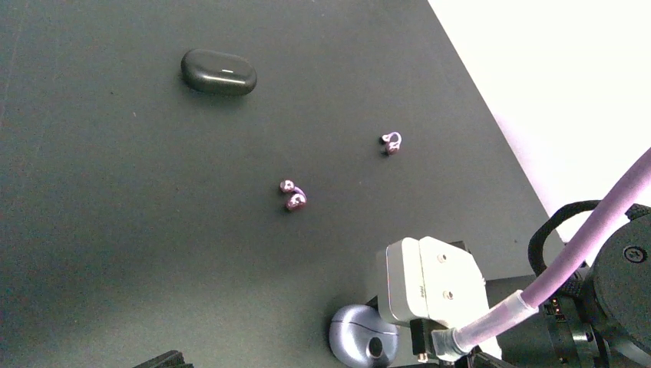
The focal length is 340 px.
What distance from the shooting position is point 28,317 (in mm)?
172

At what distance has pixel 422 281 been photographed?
0.536 ft

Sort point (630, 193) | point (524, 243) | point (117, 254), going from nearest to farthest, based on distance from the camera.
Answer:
1. point (630, 193)
2. point (117, 254)
3. point (524, 243)

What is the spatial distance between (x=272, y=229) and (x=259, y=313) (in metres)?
0.067

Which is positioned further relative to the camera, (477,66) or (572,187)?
(477,66)

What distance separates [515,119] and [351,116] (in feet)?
1.600

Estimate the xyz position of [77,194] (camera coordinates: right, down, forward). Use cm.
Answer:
(-15.6, 0.5, 20.6)

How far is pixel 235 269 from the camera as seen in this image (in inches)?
9.69

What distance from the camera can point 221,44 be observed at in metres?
0.326

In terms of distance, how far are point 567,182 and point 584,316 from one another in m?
0.631

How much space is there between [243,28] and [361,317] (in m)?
0.309

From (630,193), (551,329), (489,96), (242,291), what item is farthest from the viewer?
(489,96)

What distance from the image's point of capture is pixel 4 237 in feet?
0.586

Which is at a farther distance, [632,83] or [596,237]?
[632,83]

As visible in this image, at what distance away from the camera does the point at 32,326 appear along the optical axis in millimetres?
171

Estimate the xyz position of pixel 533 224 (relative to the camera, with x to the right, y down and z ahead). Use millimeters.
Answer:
(369, 68, 597)

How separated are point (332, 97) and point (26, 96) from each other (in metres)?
0.275

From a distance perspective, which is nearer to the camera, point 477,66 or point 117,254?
point 117,254

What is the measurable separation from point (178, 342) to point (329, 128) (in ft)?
0.822

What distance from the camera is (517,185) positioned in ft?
2.046

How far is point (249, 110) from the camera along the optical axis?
1.030ft

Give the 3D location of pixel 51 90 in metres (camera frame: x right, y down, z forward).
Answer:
(-0.185, -0.064, 0.220)

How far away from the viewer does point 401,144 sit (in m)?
0.444
